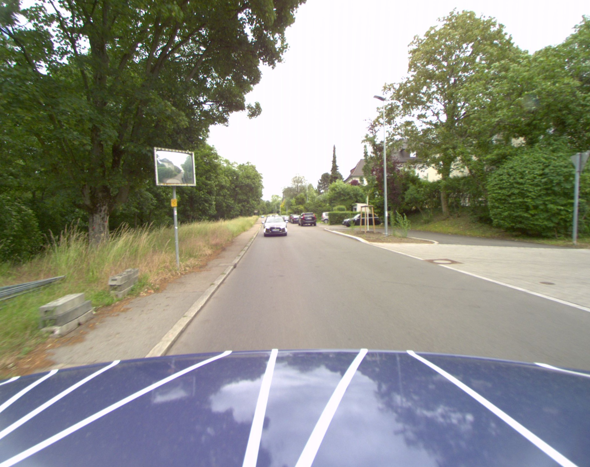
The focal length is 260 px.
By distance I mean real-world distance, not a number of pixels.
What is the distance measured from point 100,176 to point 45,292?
4871mm

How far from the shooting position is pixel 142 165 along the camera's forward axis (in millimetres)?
8892

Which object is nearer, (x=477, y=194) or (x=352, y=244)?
(x=352, y=244)

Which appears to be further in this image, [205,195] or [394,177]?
[205,195]

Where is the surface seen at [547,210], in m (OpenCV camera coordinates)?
(9.42, -0.89, 10.70)

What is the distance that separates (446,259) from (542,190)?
16.8ft

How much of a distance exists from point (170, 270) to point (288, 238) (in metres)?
12.2

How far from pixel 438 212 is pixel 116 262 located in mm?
21804

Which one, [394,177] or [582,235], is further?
[394,177]

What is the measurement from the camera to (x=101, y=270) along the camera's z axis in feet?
18.7

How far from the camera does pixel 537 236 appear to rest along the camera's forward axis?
40.3 feet

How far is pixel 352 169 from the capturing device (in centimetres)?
5923

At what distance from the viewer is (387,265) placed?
8537mm

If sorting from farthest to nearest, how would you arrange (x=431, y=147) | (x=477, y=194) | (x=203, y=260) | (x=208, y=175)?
1. (x=208, y=175)
2. (x=431, y=147)
3. (x=477, y=194)
4. (x=203, y=260)

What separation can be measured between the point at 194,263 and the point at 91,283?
3.22 m

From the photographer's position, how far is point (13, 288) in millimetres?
5622

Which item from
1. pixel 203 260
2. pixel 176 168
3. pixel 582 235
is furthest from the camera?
pixel 582 235

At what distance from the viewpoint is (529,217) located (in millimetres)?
11054

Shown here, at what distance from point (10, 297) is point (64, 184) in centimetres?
535

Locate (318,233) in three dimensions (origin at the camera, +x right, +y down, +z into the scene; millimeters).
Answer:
(1700, 8, 21143)

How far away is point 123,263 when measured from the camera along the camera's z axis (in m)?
5.79

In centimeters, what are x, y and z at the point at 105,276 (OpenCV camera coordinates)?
(-383, 87, 508)

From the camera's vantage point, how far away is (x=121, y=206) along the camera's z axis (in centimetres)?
946
